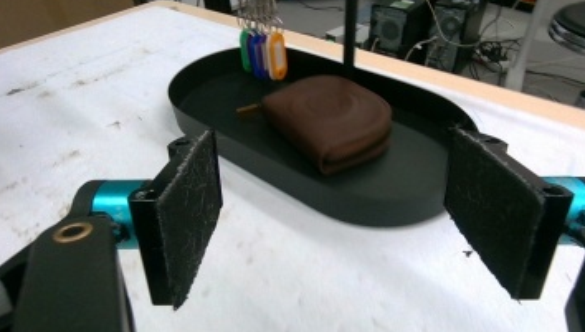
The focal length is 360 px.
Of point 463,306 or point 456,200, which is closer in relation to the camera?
point 456,200

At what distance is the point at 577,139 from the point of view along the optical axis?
30.0 cm

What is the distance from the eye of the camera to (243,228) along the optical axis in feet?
0.81

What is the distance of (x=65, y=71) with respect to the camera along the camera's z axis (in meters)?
0.46

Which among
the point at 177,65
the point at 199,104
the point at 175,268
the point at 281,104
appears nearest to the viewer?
the point at 175,268

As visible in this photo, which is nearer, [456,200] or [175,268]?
[175,268]

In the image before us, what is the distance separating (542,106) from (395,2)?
128.7 centimetres

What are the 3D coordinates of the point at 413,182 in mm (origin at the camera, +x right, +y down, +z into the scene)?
(92, 13, 269)

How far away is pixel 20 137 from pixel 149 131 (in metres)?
0.12

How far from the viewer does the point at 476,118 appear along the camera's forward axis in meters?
0.33

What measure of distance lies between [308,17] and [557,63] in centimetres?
152.7

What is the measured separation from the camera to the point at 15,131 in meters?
0.36

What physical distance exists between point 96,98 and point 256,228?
273 mm

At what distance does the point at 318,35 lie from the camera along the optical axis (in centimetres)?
222.9

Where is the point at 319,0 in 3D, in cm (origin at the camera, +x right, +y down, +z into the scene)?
(21.1, -126.4, 276.1)

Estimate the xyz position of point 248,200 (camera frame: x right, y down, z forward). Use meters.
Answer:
(-0.032, 0.026, 0.268)

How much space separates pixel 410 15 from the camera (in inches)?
56.28

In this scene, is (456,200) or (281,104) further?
(281,104)

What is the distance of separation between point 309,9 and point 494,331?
8.975 ft

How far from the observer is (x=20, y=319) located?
0.168 ft

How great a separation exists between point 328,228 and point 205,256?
0.271 ft

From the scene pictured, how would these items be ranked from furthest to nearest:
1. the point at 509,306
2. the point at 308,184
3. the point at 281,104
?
the point at 281,104 → the point at 308,184 → the point at 509,306

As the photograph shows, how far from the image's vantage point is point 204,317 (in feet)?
0.66
